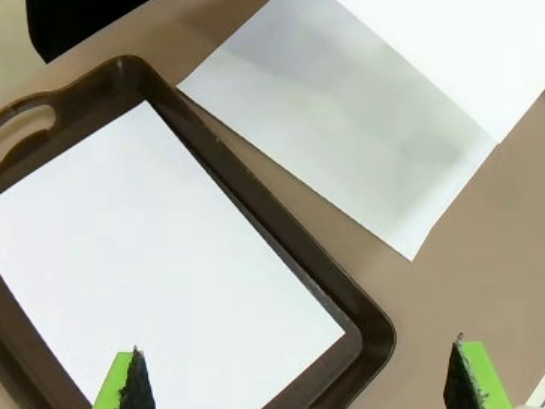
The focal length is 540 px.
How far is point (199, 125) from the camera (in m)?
0.502
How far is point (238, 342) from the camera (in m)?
0.454
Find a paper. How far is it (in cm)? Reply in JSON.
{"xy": [117, 246], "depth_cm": 46.4}
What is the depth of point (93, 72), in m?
0.501
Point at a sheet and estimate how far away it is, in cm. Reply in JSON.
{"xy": [307, 83], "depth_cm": 57.7}
